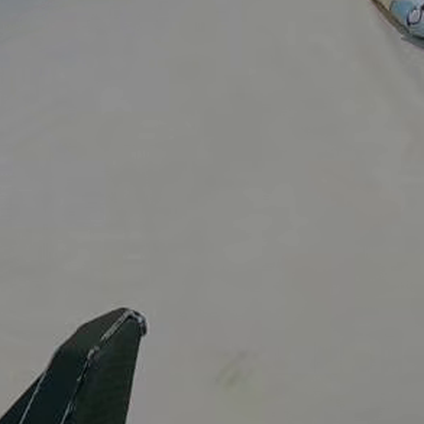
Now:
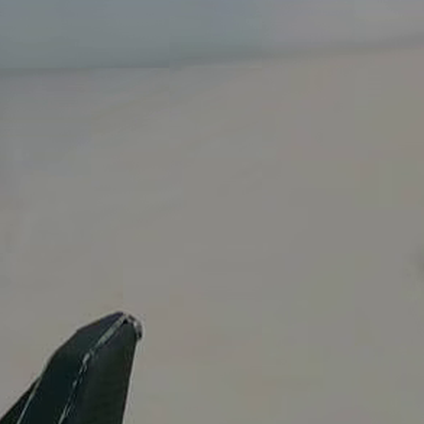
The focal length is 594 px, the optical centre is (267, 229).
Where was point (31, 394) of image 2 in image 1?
on the gripper
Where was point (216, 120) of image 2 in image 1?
[24, 51]
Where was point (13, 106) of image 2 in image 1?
out of view
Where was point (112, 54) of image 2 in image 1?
out of view
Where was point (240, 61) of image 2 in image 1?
out of view
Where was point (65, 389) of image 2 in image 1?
on the gripper
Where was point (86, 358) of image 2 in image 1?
on the gripper
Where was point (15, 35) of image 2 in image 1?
out of view
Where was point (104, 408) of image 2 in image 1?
on the gripper
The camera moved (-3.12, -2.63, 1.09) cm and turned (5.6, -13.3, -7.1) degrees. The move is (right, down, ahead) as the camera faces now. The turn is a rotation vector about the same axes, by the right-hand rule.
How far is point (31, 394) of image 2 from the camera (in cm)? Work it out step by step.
Match in image 1: it moves with the camera, so can't triangulate
Depth ≈ 8.0 cm
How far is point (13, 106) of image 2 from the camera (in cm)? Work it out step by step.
Match in image 1: out of view, so can't triangulate
Depth ≈ 85.4 cm
